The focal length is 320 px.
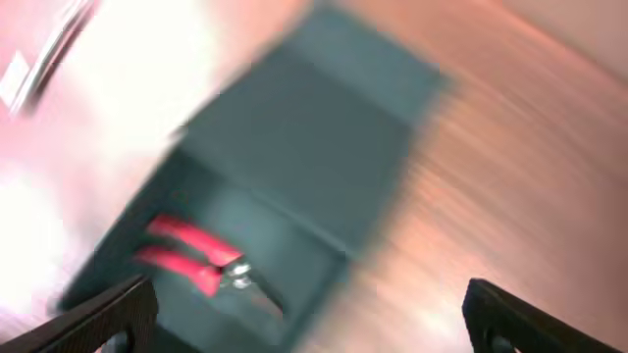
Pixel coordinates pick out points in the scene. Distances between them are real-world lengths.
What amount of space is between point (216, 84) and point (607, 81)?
17.67 inches

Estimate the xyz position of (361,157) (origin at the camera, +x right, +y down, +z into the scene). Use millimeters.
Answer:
(47, -17, 298)

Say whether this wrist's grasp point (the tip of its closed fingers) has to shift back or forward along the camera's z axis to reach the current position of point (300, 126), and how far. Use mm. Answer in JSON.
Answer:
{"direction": "forward", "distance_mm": 193}

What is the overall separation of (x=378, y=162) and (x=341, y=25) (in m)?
0.167

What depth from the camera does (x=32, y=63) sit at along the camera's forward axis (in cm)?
33.6

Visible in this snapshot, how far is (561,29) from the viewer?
1.207ft

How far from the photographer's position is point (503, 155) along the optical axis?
0.357 meters

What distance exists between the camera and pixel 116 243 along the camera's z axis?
0.919ft

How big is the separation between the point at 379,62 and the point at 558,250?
0.293m

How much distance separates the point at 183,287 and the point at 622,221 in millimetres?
494

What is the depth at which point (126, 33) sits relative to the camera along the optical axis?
0.343 m

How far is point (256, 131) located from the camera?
0.271 meters

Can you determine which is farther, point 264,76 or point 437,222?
point 437,222

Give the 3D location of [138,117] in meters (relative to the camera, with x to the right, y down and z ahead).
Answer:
(-0.184, -0.062, 0.339)

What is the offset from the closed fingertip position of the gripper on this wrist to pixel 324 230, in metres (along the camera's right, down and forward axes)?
(0.011, 0.010, 0.163)

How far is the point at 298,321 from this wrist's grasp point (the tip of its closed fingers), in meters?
0.269

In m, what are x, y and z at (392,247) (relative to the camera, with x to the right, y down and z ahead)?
(0.089, 0.079, 0.346)

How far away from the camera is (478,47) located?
362 millimetres

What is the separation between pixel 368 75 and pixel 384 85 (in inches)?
0.83

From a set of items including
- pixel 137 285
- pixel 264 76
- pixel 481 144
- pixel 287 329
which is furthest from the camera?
pixel 481 144

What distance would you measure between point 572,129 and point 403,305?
27.9 cm

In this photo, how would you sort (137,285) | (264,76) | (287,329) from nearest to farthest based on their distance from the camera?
(137,285) → (264,76) → (287,329)

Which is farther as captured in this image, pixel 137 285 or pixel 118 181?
pixel 118 181

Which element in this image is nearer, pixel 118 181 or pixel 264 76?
pixel 264 76

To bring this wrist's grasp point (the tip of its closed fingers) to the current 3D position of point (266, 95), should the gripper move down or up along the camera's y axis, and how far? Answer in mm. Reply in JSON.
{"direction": "up", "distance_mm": 107}

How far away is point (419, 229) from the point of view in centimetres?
34.8

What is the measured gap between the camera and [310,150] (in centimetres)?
28.1
